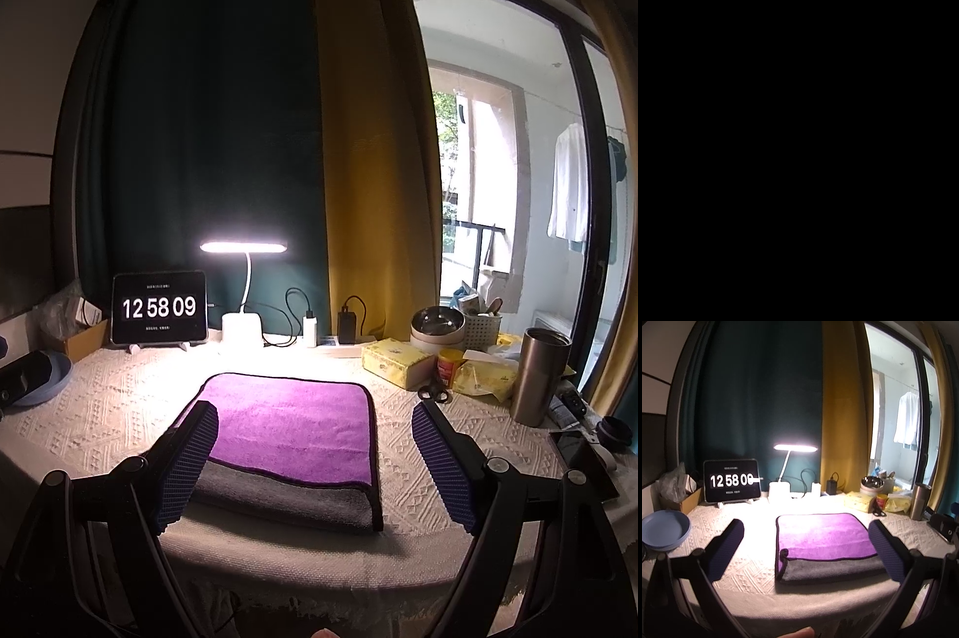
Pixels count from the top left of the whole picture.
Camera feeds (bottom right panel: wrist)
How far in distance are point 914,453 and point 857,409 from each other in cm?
197.8

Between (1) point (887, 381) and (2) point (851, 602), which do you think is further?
(1) point (887, 381)

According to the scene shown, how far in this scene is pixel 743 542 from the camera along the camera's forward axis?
1.183ft

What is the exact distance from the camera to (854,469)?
70.7 centimetres

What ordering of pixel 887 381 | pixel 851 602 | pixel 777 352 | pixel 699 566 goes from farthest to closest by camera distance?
pixel 887 381 → pixel 777 352 → pixel 851 602 → pixel 699 566

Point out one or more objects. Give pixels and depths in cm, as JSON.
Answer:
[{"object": "white knitted tablecloth", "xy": [747, 567], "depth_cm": 27.9}]

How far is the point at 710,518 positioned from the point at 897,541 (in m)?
0.53

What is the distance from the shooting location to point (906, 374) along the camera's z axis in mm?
1667

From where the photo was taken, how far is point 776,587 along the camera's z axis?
9.39 inches

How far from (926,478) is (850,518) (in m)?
1.13

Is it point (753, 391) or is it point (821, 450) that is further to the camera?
point (821, 450)

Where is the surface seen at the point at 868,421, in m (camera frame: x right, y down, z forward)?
(0.334, -0.287, 0.644)

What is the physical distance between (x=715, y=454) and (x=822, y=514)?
1.754 feet

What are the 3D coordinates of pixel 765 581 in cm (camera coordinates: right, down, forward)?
(-7.4, 21.0, 24.9)

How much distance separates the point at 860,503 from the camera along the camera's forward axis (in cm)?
58.3

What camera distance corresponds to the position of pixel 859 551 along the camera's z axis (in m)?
0.35

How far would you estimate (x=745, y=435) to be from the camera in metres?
0.61

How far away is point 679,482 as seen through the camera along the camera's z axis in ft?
1.29
